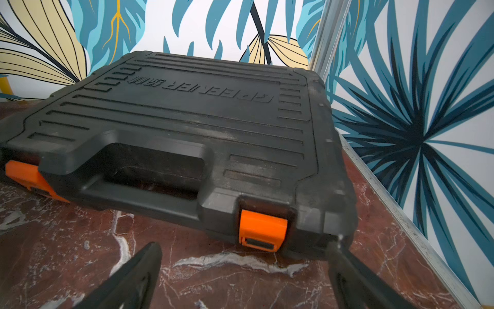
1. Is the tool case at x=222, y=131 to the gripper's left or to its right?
left
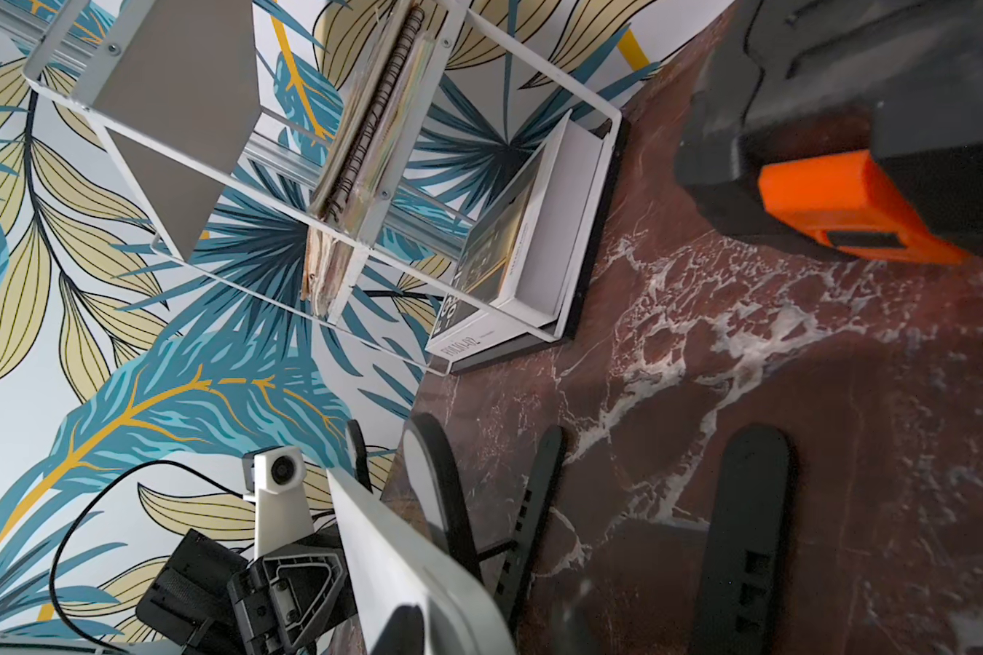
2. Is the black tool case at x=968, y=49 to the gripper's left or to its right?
right
